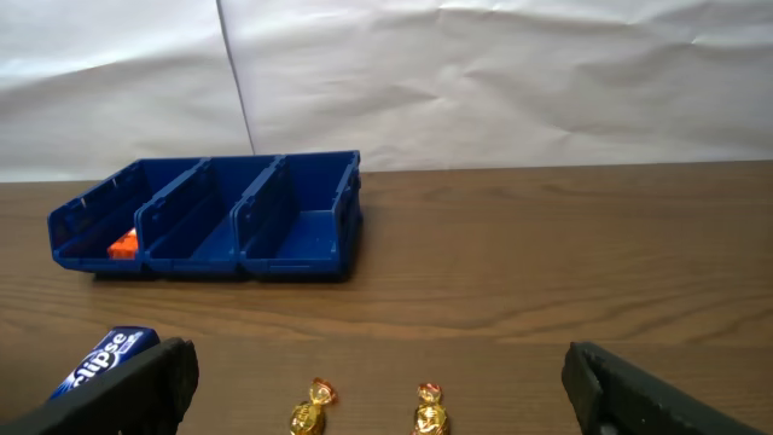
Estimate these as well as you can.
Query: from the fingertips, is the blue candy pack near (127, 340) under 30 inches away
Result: Yes.
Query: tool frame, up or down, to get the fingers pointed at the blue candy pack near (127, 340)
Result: Down.
